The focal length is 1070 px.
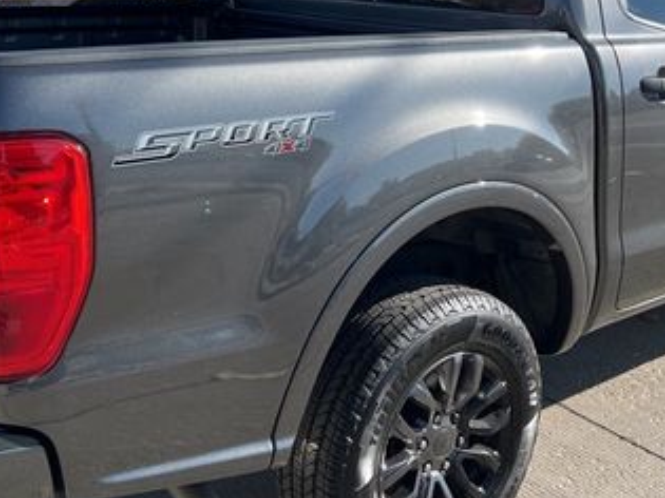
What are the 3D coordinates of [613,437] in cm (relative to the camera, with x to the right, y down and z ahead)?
(97, 65, 377)

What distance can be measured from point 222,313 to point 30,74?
25.8 inches

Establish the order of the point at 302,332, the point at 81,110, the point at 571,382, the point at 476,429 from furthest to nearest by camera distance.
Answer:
the point at 571,382, the point at 476,429, the point at 302,332, the point at 81,110

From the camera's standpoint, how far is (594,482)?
346 cm

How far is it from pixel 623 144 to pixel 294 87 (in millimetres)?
1246

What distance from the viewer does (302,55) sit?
2370 millimetres

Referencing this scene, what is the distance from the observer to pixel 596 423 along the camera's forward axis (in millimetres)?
3873

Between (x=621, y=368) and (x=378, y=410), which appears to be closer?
(x=378, y=410)

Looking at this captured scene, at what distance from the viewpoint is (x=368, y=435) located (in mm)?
2623

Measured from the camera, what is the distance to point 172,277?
2228mm

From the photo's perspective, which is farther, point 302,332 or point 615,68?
point 615,68

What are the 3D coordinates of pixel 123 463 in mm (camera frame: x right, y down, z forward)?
(-443, 451, 2323)

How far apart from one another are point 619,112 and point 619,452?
1220 mm

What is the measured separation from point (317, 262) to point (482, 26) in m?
1.23

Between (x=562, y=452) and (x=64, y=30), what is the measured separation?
2.33 m

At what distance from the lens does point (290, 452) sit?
102 inches

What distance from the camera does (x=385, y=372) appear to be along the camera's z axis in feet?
8.55

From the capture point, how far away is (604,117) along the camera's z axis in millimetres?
3069

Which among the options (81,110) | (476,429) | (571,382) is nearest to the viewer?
(81,110)

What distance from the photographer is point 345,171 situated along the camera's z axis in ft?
7.97

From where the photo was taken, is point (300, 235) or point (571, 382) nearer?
point (300, 235)

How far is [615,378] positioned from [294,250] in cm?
228

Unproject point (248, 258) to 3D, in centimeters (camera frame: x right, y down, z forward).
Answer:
(-18, 2, 232)
